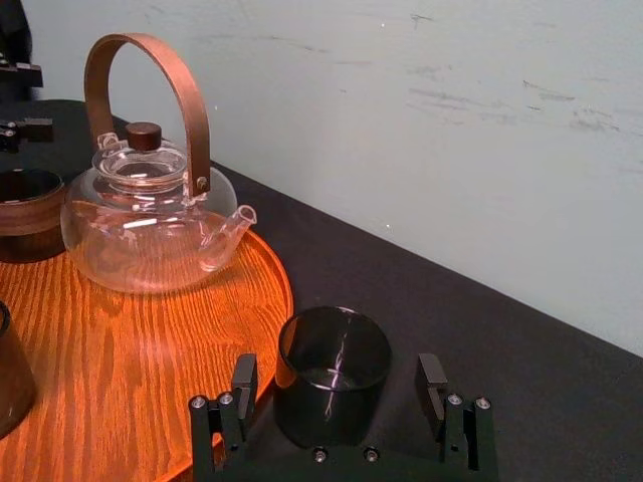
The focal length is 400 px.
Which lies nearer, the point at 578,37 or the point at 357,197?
the point at 578,37

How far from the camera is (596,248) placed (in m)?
0.334

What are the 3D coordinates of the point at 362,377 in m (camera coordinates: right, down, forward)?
(0.025, 0.085, 0.259)

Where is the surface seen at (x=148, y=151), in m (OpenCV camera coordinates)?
(-0.138, -0.076, 0.310)

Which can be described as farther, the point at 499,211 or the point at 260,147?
the point at 260,147

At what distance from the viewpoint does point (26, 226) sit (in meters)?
0.323

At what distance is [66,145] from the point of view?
0.588m

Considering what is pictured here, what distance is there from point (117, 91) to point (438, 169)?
615mm

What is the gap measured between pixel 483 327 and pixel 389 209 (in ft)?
0.544

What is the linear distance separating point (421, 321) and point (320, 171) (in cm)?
23.0

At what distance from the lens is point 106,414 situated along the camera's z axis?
0.232m

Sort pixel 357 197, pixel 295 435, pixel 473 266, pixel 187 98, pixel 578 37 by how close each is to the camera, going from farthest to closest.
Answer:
1. pixel 357 197
2. pixel 473 266
3. pixel 578 37
4. pixel 187 98
5. pixel 295 435

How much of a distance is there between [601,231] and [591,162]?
0.059 m

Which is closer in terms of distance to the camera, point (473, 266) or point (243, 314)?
point (243, 314)

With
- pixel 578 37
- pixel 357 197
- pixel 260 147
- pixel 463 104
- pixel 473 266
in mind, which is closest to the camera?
pixel 578 37

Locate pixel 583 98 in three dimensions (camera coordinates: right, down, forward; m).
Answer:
(0.201, -0.115, 0.303)

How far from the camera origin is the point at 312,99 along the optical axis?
0.454 m

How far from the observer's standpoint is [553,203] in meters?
0.342

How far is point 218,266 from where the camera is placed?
32.5 centimetres

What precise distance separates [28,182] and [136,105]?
38.0cm

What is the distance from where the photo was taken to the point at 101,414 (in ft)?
0.759

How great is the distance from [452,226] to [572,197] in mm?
109

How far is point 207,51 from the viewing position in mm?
530
